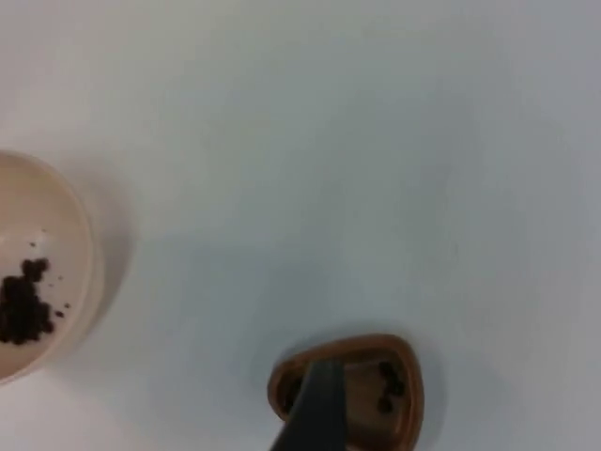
How far from the camera would you say the point at [301, 241] is? [m] Digits only. 0.403
I'm wondering how far the point at [419, 73] is from the point at [158, 312]. [m] Digits only. 0.258
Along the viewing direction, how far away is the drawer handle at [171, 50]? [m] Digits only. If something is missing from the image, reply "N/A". N/A
For this image, determine the depth of the bowl at [42, 268]. [m] Digits only. If something is missing from the image, reply "N/A". 0.407
